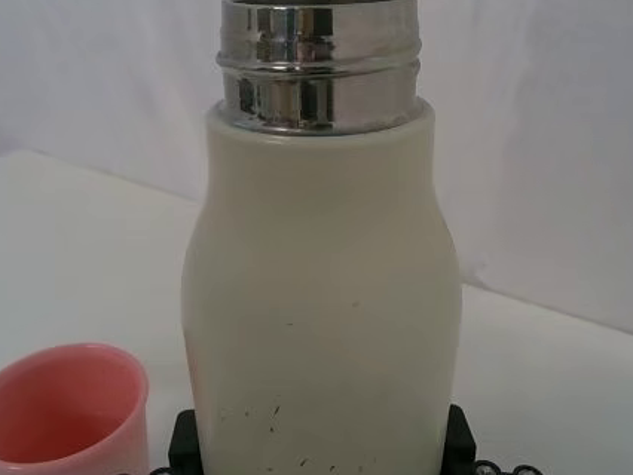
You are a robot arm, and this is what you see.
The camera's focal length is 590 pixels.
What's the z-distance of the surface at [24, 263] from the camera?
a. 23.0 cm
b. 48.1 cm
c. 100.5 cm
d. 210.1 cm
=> b
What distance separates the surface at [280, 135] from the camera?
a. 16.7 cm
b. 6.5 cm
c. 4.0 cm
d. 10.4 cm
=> d
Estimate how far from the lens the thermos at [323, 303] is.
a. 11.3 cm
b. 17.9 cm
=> a
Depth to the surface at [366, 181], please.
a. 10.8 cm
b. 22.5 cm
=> a
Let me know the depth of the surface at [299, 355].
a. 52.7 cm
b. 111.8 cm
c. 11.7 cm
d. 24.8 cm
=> c
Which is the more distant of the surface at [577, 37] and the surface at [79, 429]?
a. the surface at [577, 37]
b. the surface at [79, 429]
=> a
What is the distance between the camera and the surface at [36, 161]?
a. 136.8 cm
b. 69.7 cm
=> b
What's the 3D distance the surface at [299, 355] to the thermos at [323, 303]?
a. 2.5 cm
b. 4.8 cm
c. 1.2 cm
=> c
